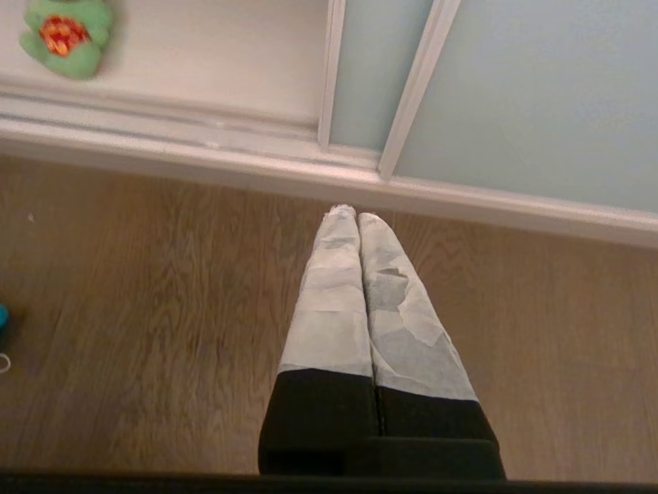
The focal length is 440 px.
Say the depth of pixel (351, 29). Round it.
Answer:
Roughly 49 cm
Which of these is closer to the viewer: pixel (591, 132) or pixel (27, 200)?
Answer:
Pixel (591, 132)
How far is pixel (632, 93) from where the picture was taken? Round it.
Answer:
Roughly 49 cm
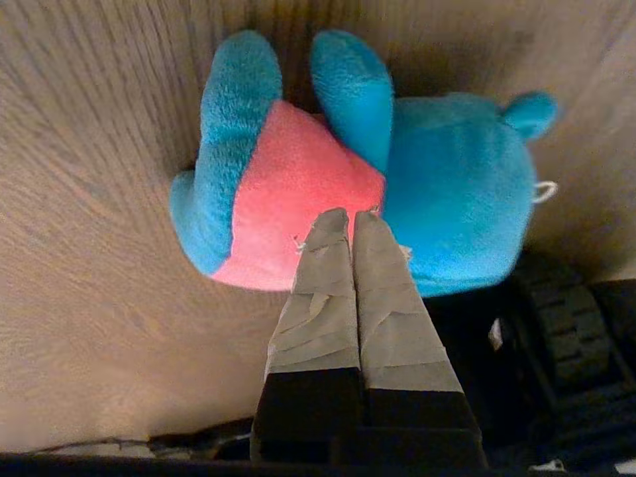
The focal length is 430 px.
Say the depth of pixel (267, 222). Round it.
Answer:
Roughly 14 cm
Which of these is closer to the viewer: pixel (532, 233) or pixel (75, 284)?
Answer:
Pixel (75, 284)
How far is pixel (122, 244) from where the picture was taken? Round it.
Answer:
Roughly 25 cm
